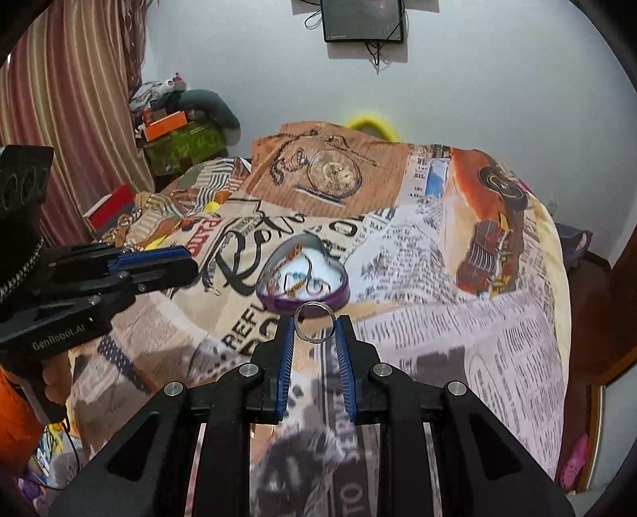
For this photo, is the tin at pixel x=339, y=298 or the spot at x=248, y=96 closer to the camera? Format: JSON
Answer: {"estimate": "tin at pixel x=339, y=298"}
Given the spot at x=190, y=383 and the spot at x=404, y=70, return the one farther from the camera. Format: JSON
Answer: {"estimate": "spot at x=404, y=70"}
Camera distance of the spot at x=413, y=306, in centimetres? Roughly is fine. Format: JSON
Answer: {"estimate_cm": 22}
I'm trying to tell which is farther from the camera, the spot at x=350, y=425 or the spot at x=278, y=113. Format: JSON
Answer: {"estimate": "spot at x=278, y=113"}
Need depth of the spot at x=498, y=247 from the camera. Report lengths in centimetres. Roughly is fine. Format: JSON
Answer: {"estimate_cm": 35}
